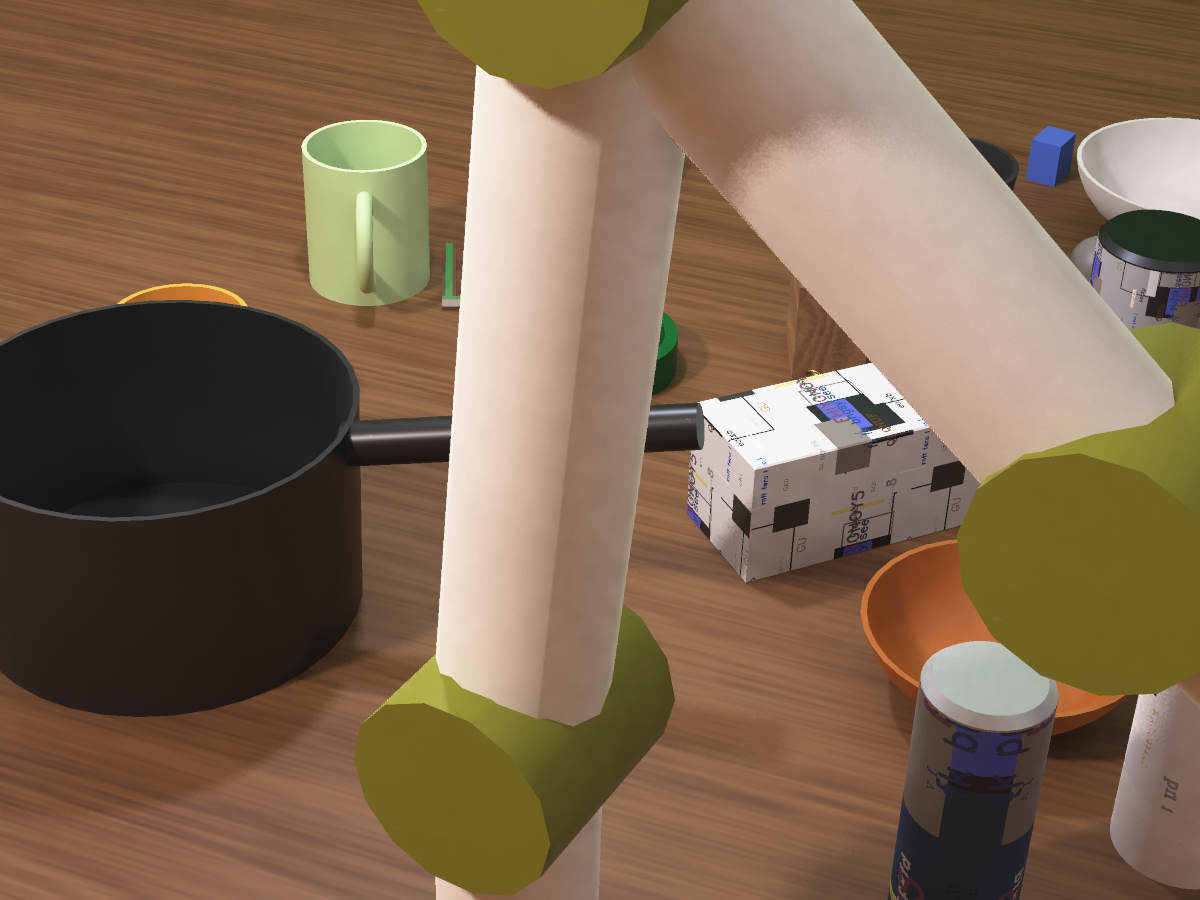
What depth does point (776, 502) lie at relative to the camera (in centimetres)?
102.4

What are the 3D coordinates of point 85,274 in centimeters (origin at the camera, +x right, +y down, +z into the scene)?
(-33.5, -11.4, 130.6)

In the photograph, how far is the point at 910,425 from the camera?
3.422 feet

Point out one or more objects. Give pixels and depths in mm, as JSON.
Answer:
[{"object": "pot", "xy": [183, 446], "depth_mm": 1090}, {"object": "mug", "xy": [366, 212], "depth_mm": 1218}]

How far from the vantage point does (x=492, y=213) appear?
0.550 m

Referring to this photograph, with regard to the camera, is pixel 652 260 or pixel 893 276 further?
pixel 652 260

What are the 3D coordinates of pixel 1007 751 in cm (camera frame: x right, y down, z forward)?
(15.5, 11.4, 76.2)

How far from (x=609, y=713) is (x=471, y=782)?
0.053m

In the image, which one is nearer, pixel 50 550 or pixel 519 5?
pixel 519 5

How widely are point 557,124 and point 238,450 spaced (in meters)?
0.601

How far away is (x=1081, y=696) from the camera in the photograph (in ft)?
3.165

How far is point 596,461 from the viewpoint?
59.0 centimetres

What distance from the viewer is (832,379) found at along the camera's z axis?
3.543ft

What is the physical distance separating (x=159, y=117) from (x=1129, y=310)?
75.5cm

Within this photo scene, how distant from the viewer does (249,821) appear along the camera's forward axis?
88.9 centimetres

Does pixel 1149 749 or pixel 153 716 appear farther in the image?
pixel 153 716

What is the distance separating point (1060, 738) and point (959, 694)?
0.670 ft

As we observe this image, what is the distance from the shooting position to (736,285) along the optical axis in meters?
1.316
